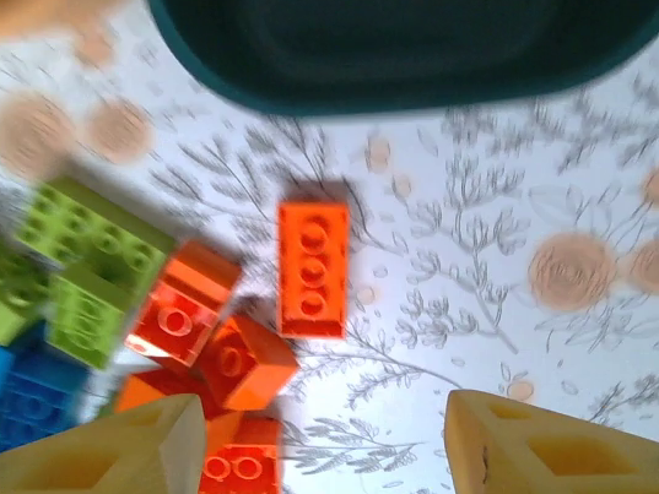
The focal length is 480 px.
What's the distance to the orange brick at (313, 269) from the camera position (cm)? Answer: 22.1
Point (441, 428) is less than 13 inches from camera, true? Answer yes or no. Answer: Yes.
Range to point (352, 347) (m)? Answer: 0.242
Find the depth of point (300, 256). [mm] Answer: 219
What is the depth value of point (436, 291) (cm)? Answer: 23.2
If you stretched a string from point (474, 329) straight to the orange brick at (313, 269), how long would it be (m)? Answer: 0.085
